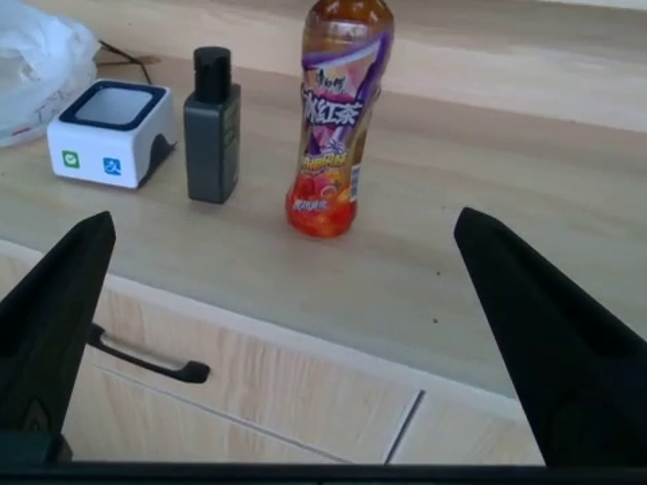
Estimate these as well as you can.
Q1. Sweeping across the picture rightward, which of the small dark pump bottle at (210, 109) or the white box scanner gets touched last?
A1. the small dark pump bottle

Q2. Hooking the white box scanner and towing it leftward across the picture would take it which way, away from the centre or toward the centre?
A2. away from the centre

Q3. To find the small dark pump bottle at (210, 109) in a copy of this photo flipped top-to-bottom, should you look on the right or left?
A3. left

